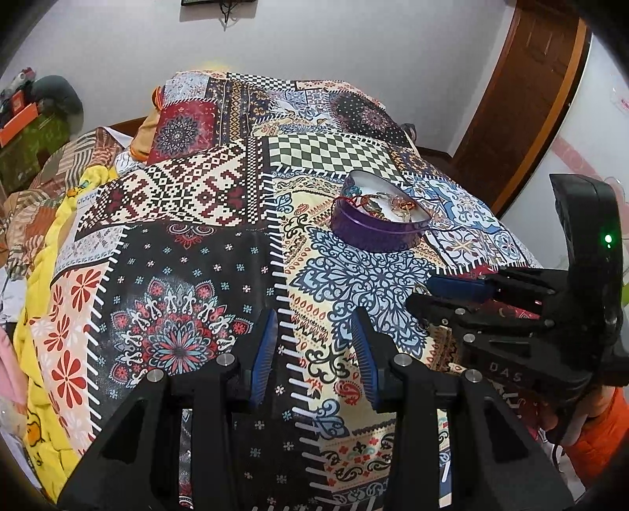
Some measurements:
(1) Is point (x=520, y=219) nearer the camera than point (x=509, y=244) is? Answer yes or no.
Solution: No
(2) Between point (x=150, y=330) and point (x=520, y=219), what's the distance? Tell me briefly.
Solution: Measured in 3D, the distance from point (x=150, y=330) to point (x=520, y=219) is 143.4 cm.
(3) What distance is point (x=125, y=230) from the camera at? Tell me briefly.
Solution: The z-distance from the camera to point (x=125, y=230) is 17.1 cm.
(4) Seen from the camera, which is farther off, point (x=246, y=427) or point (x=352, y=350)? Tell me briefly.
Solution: When point (x=246, y=427) and point (x=352, y=350) are compared by camera distance, the farther is point (x=352, y=350).
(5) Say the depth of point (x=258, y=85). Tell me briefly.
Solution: Relative to the camera, point (x=258, y=85) sits at a depth of 64.0 cm.
